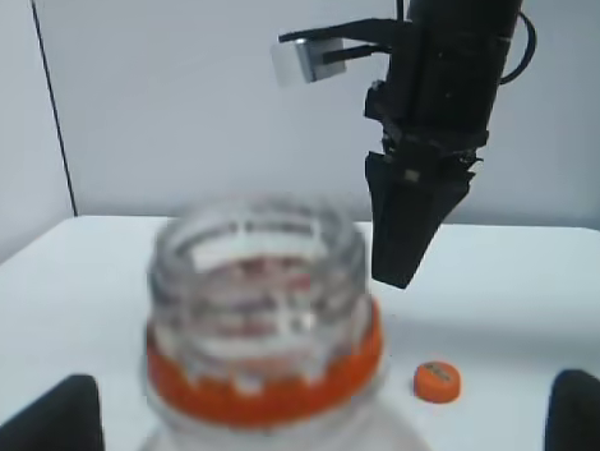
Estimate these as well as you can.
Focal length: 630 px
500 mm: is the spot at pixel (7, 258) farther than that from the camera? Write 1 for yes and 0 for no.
1
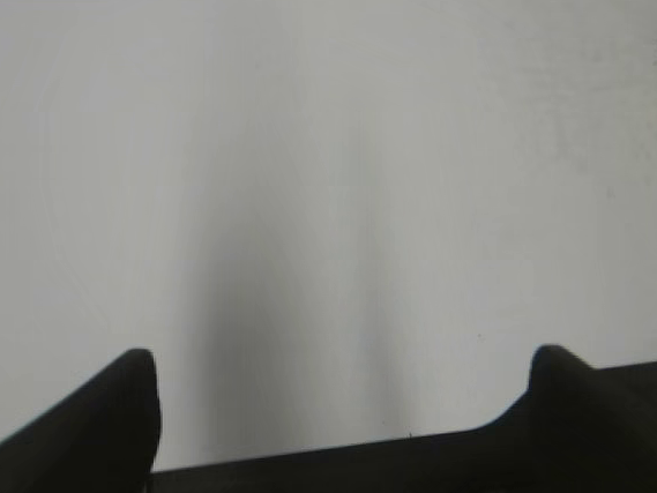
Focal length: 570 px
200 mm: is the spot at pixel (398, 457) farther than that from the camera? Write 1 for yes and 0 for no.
1
